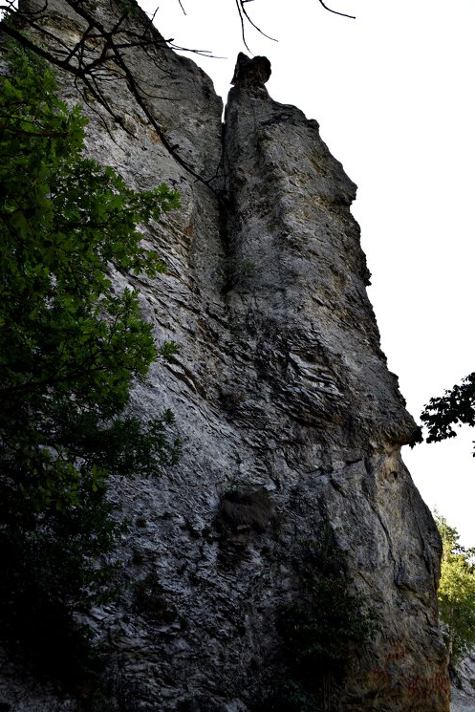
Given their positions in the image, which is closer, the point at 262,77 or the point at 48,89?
the point at 48,89

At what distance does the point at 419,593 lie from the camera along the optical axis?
429 inches

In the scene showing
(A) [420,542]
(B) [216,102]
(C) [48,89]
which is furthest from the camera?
(B) [216,102]

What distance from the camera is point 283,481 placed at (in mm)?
11479

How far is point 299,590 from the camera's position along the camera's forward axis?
9.72 meters

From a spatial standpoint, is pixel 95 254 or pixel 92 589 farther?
pixel 92 589

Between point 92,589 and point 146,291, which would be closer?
point 92,589

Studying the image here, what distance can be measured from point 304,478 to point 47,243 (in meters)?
9.60

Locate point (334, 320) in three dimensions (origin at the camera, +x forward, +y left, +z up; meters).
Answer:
(14.48, -3.02, 1.10)

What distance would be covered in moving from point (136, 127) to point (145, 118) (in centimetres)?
136

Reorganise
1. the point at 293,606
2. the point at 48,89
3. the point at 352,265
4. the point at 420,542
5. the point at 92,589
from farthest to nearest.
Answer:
the point at 352,265 → the point at 420,542 → the point at 293,606 → the point at 92,589 → the point at 48,89

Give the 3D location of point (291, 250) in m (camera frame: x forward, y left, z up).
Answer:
(15.42, -1.80, 3.47)

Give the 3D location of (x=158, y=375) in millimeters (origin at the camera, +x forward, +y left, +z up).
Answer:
(11033, 1875, -450)

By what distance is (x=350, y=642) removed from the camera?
8.97 m

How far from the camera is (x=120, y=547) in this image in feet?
27.4

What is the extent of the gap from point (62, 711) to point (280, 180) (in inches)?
648

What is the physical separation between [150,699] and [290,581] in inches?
148

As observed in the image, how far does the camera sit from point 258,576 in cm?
978

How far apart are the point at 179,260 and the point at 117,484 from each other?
7.44 m

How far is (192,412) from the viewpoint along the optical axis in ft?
37.4

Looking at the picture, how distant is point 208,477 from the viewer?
422 inches

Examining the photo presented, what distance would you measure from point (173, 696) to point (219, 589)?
2129mm

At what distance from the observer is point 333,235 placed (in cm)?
1686
